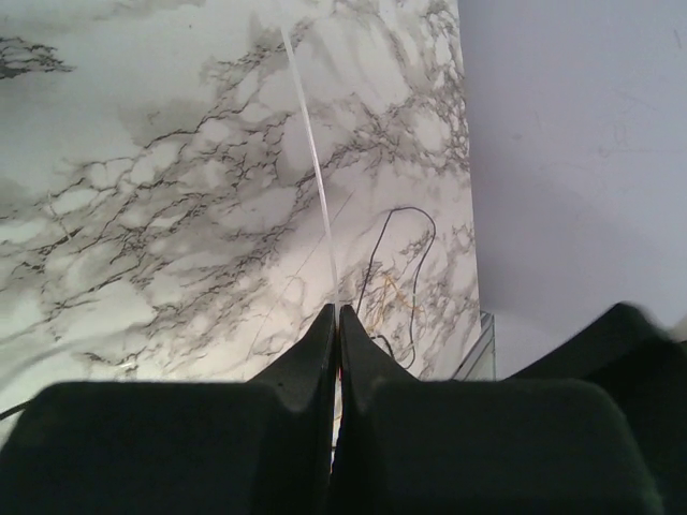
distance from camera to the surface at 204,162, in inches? 10.0 inches from the camera.
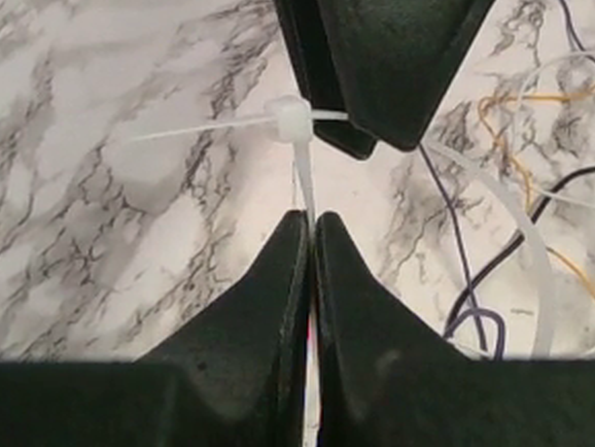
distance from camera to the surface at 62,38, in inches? 17.6 inches from the camera.
